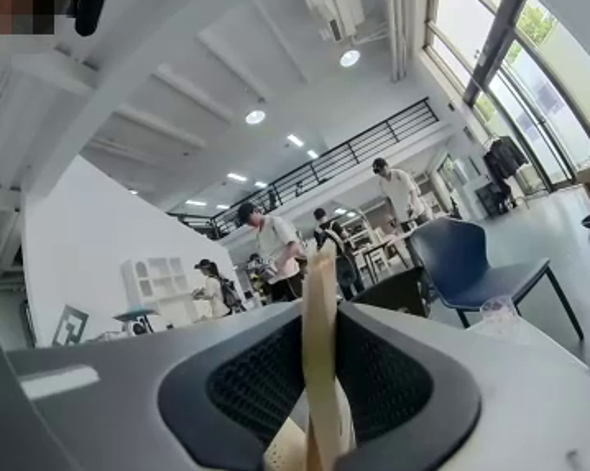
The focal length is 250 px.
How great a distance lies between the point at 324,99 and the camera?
21.878 feet

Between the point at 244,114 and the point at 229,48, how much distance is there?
2.50 meters

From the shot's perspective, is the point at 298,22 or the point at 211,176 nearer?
the point at 298,22

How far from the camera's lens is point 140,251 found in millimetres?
3823

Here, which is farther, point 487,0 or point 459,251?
point 487,0

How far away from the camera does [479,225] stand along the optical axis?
1147 mm

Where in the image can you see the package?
[316,381]

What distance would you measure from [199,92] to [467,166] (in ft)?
24.27

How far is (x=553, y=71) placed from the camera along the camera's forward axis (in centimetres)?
168.8

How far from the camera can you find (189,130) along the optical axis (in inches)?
277.62

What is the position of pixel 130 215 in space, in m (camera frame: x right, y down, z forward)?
(-2.769, -0.234, 3.907)

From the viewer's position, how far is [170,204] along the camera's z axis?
8903mm

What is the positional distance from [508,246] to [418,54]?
5089mm

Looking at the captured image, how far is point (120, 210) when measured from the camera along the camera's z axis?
3.75m

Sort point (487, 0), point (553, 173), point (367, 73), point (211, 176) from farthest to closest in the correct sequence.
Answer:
1. point (211, 176)
2. point (367, 73)
3. point (553, 173)
4. point (487, 0)

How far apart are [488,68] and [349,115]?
4.17m

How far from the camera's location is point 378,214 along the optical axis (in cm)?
749.1

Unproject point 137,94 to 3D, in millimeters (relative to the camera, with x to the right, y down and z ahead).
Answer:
(-4057, -3276, 5121)
